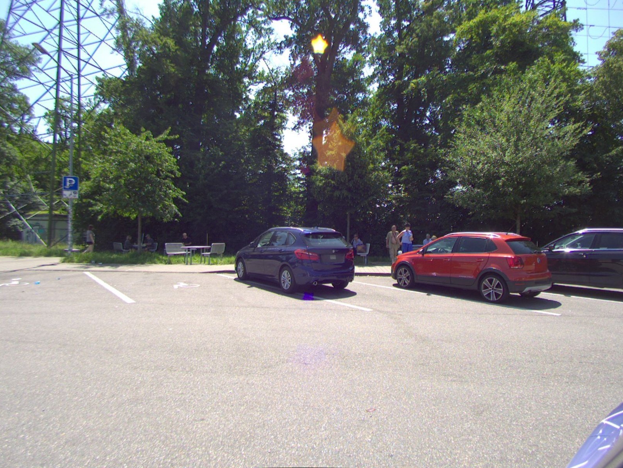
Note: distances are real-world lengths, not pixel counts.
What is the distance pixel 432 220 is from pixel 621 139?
1073 cm

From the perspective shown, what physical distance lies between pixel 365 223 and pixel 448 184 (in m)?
5.96

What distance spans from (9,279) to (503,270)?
13.2 metres

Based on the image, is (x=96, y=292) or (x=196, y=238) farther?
(x=196, y=238)

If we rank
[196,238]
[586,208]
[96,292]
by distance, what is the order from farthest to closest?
[196,238] > [586,208] > [96,292]

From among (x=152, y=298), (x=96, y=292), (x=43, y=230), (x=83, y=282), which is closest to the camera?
(x=152, y=298)

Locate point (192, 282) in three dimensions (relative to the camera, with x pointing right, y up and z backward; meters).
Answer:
(-3.37, -1.31, -10.92)

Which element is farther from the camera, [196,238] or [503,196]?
[196,238]

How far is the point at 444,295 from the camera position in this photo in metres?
8.95

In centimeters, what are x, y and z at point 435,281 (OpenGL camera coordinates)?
(304, -113, -960)

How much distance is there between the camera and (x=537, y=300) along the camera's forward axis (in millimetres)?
8431

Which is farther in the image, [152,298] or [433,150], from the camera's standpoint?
[433,150]

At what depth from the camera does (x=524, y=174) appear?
52.6ft

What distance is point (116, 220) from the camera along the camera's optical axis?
30.3 metres

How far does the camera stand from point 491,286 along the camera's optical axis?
27.5 feet

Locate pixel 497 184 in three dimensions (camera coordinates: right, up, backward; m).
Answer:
(8.48, 2.19, -17.78)

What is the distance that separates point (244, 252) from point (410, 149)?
17121 mm

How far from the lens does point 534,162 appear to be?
51.5 ft

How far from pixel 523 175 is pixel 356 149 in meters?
7.05

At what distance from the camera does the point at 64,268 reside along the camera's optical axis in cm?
1388

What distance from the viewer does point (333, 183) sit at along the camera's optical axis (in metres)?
18.1

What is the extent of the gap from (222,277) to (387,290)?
5.17 m

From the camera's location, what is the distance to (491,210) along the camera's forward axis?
60.1 feet
